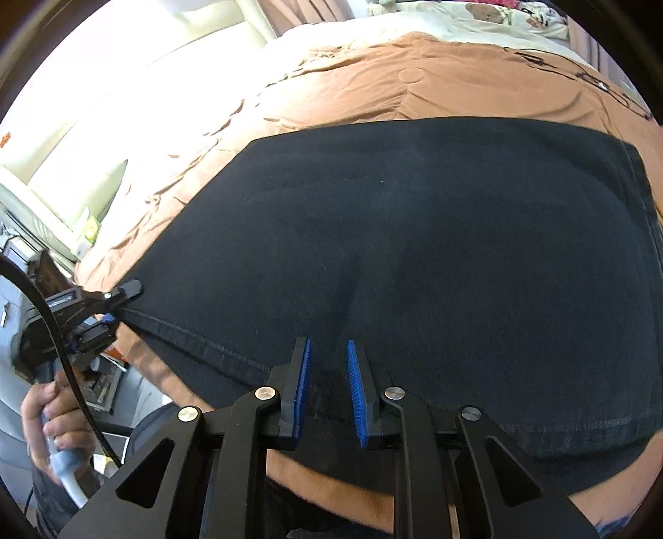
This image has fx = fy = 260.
What is the distance between pixel column 381, row 382 and pixel column 539, row 237, measured point to point? (in cm) Answer in a sentence.
=> My estimate is 14.6 centimetres.
What's the distance from my viewpoint to pixel column 279, row 278? (in cm) Answer in a sentence.
=> That's 19.3 centimetres.
How far does pixel column 539, row 237 lie from the point of view of this shot? (in cm) Answer in a sentence.
=> Its depth is about 13.1 centimetres.
